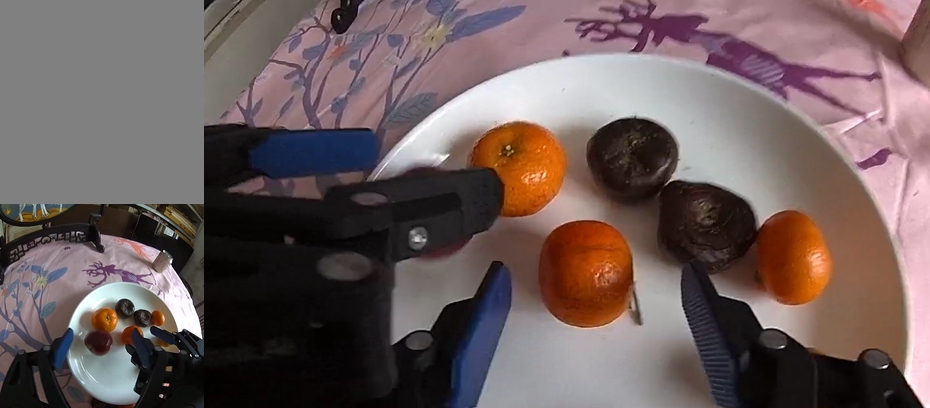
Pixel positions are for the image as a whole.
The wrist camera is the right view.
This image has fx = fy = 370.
> Which is nearer to us in this shot, the mandarin @ (586, 273) or the white plate @ (814, 155)?
mandarin
